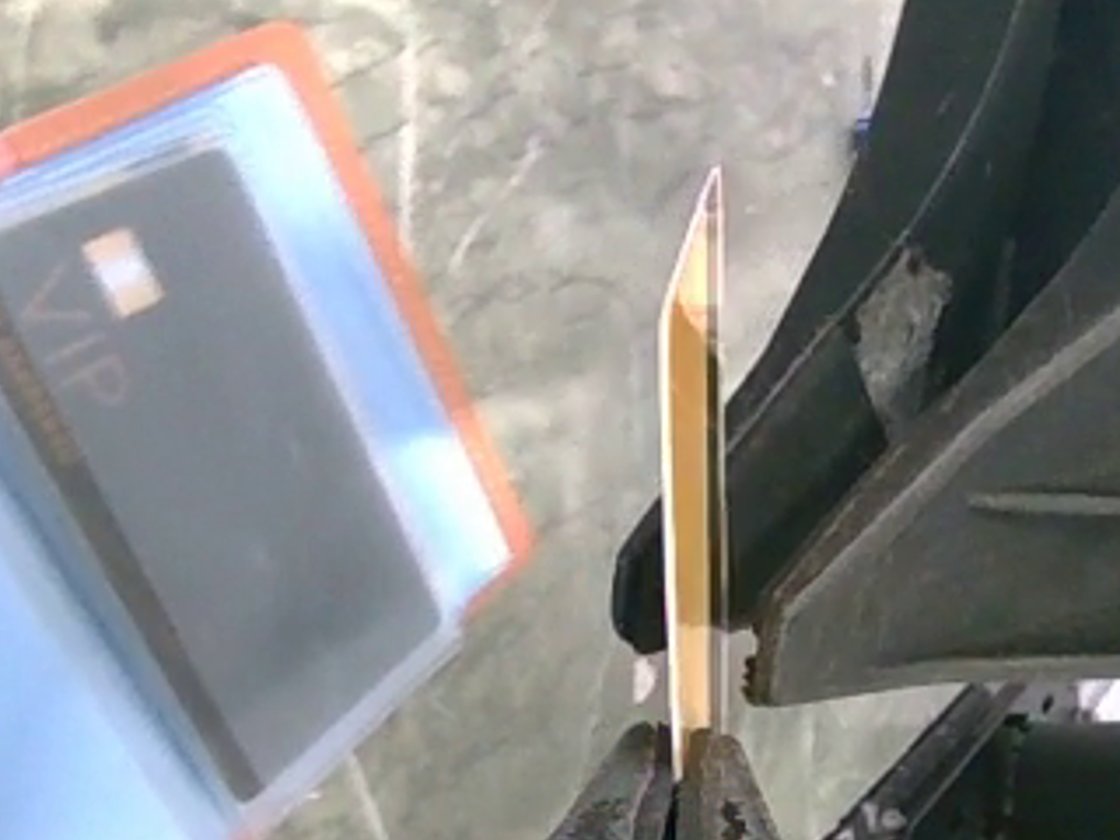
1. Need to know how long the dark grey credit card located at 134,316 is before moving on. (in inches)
About 3.4 in.
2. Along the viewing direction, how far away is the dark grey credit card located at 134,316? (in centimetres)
19.2 cm or so.
